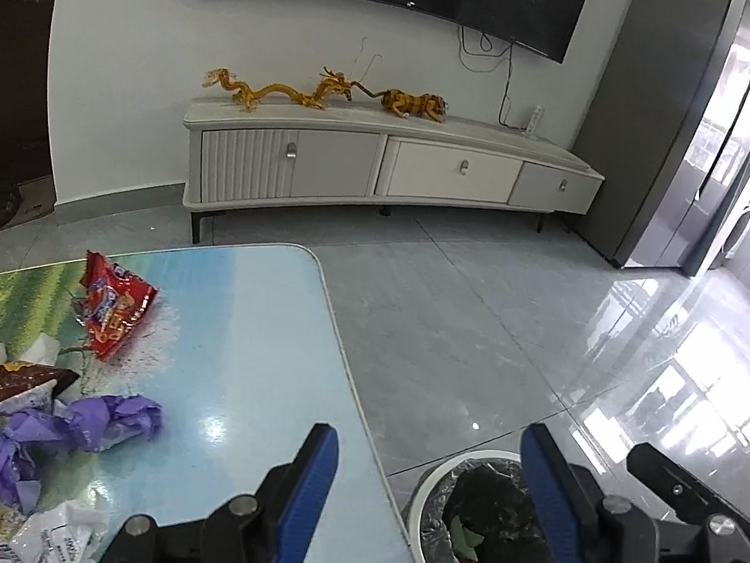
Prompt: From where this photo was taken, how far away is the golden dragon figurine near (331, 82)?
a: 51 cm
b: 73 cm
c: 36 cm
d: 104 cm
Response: d

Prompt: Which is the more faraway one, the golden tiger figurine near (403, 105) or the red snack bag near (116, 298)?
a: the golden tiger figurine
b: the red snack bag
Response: a

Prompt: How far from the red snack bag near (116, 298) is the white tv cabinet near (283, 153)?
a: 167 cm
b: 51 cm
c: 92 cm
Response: c

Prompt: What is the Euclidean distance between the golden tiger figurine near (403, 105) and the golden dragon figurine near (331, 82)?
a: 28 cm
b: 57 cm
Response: a

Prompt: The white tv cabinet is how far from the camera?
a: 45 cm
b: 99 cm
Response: b

